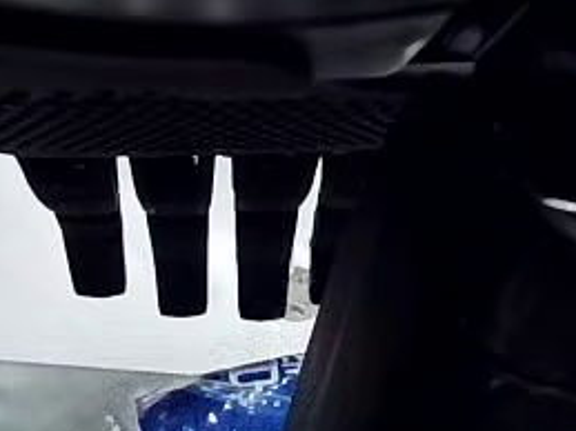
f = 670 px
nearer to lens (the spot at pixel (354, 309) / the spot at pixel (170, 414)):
The spot at pixel (354, 309)
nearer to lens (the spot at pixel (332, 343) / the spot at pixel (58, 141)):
The spot at pixel (332, 343)
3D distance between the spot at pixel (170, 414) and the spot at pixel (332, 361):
14 cm
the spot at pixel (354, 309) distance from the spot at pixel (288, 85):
2 cm
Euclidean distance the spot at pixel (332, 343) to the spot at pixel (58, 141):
4 cm
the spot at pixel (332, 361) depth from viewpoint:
6 cm
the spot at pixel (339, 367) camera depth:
6 cm
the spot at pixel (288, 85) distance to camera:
6 cm
